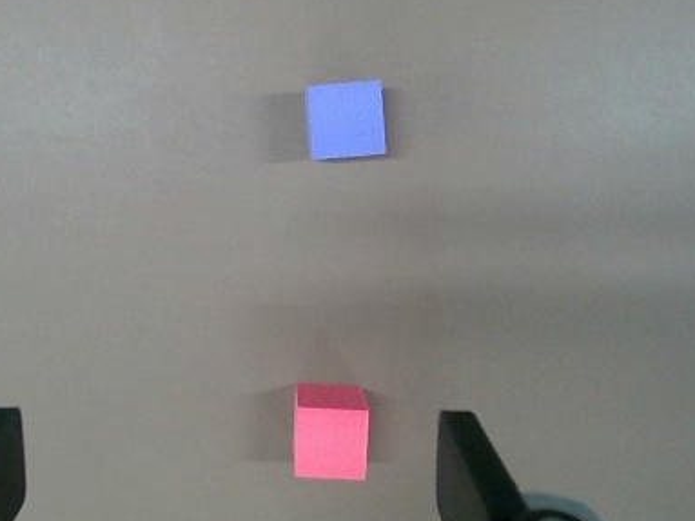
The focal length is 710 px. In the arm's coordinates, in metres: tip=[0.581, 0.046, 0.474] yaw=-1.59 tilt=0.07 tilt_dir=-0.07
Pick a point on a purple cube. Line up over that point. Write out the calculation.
Purple cube: pixel (347, 113)
Spot straight below the gripper: (262, 242)
Error right in the picture ≈ 0.072 m
Error up in the picture ≈ 0.110 m
Picture right, in the arm's axes = (cos(yaw), sin(yaw)) = (cos(-1.59), sin(-1.59)) = (-0.019, -1.000)
Picture up, in the arm's axes = (-sin(yaw), cos(yaw)) = (1.000, -0.019)
Move = error right · picture right + error up · picture up = 0.072 · (-0.019, -1.000) + 0.110 · (1.000, -0.019) = (0.109, -0.074) m
New position = tip + move = (0.581, 0.046) + (0.109, -0.074) = (0.690, -0.028) m
Distance to move = √(0.109² + (-0.074)²) = 0.132 m
Lined up before moving (within 0.02 m)? 0.132 ≥ 0.02, so no
